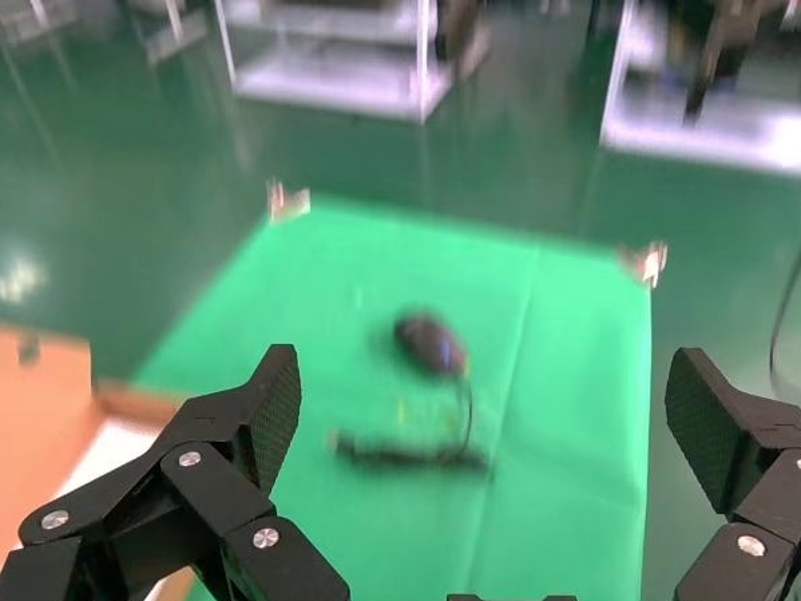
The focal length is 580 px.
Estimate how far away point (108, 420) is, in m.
0.595
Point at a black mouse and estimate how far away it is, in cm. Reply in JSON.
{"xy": [428, 341], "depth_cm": 64.3}
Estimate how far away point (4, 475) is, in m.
0.539
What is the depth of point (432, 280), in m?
0.744
